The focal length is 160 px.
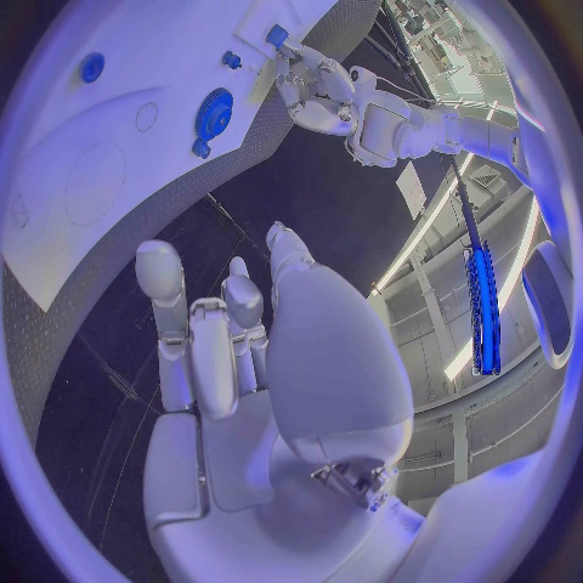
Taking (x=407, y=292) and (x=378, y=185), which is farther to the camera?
(x=407, y=292)

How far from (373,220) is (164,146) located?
1090 millimetres

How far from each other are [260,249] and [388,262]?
2.927ft

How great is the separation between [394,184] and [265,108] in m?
0.962

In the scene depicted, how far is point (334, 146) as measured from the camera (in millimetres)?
755

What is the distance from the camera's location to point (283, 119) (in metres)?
0.412

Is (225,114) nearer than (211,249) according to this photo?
Yes

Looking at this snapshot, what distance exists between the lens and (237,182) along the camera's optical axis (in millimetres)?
799

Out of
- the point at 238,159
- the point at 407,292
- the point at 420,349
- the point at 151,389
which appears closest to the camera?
the point at 238,159

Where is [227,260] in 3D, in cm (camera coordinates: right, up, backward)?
(-31.2, 12.9, -83.8)

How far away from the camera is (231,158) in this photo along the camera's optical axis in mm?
309

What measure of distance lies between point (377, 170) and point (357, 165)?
13.8cm

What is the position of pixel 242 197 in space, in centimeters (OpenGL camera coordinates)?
(-24.2, 41.3, -83.4)

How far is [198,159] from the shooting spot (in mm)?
202

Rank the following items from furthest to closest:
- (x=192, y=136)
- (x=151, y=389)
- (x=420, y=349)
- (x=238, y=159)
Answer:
(x=420, y=349), (x=151, y=389), (x=238, y=159), (x=192, y=136)

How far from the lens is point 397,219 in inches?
36.57

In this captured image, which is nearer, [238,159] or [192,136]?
[192,136]

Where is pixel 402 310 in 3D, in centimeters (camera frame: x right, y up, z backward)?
(212.1, -28.8, -254.4)

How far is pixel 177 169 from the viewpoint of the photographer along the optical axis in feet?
0.562

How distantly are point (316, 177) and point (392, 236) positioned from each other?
2.043ft

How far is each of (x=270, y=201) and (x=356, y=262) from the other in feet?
2.101

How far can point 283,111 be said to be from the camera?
1.186 feet

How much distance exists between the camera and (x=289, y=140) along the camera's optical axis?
2.406ft
